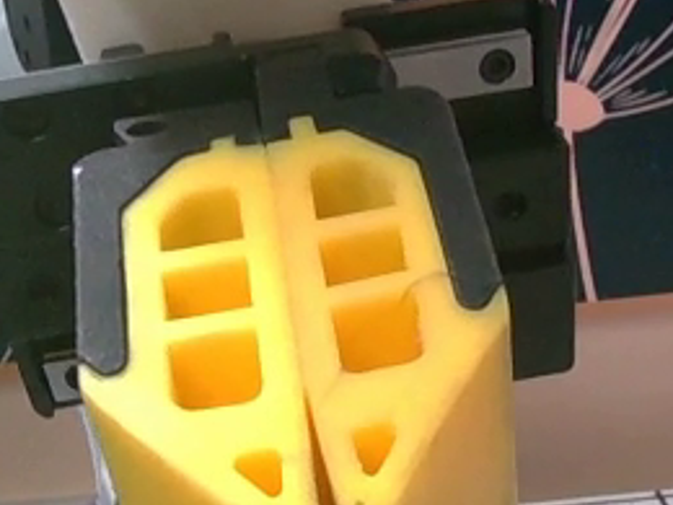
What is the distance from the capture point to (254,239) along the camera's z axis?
129 mm

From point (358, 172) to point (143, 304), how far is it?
0.034 meters

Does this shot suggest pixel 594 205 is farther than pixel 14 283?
Yes

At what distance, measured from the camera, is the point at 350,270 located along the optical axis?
13.0cm

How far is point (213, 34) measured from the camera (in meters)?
0.177

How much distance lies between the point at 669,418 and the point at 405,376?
2.135 ft

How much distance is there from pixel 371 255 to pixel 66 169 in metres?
0.056

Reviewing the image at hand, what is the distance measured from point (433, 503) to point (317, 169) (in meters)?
0.050

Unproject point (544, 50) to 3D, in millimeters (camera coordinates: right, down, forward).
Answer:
(35, -34, 175)

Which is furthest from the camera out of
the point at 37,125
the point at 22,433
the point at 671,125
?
the point at 22,433

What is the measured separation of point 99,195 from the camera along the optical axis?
5.47 inches

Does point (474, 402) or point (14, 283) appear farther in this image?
point (14, 283)

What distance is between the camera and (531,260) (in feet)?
0.593

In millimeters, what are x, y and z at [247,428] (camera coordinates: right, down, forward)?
(-10, 19, 111)

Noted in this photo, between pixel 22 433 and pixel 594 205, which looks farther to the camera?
pixel 22 433

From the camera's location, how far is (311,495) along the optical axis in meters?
0.105

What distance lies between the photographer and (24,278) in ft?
0.547

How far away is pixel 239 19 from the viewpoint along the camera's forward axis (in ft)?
0.577

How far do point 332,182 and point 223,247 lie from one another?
0.019 metres

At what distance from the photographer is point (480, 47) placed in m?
0.174

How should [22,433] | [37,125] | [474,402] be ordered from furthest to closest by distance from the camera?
[22,433], [37,125], [474,402]

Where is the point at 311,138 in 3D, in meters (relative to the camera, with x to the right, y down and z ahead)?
(-0.003, -0.015, 0.143)
